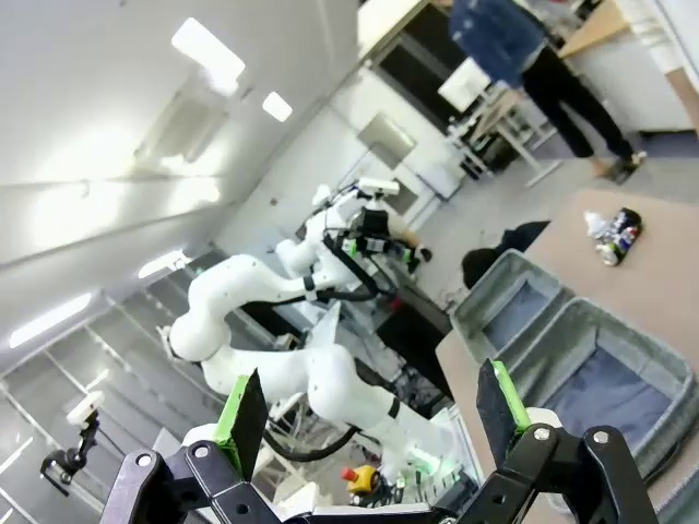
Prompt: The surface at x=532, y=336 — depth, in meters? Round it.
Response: 0.65

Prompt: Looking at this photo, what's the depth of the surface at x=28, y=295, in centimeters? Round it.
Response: 221

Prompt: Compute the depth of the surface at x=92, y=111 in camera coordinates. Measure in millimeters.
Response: 1788

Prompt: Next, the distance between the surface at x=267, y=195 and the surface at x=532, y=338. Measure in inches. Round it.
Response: 208

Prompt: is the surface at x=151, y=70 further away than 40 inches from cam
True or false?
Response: True.

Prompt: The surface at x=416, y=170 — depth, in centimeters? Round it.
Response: 564

